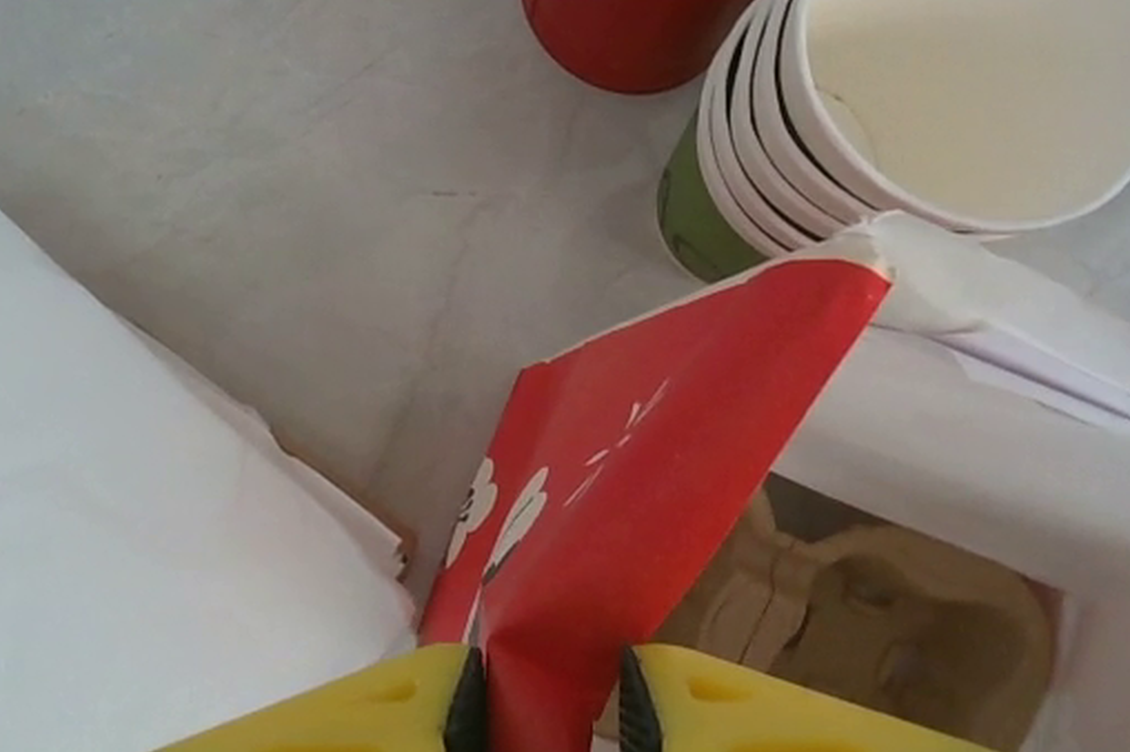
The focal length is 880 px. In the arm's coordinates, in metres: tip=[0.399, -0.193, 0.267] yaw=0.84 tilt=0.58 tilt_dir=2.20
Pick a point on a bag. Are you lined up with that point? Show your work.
Bag: at (629, 464)
Spot straight below the gripper: (552, 689)
Offset right in the image ≈ 0.009 m
Offset up in the image ≈ 0.024 m
Image right, in the arm's axes = (cos(yaw), sin(yaw)) = (cos(0.84), sin(0.84)) = (0.667, 0.745)
Image up, in the arm's axes = (-sin(yaw), cos(yaw)) = (-0.745, 0.667)
Move = offset right × image right + offset up × image up = 0.009 × (0.667, 0.745) + 0.024 × (-0.745, 0.667) = (-0.012, 0.023) m
New position = tip + move = (0.399, -0.193) + (-0.012, 0.023) = (0.387, -0.170) m
Length of the move = √((-0.012)² + 0.023²) = 0.026 m
Lined up (within 0.02 m)? 0.026 ≥ 0.02, so no
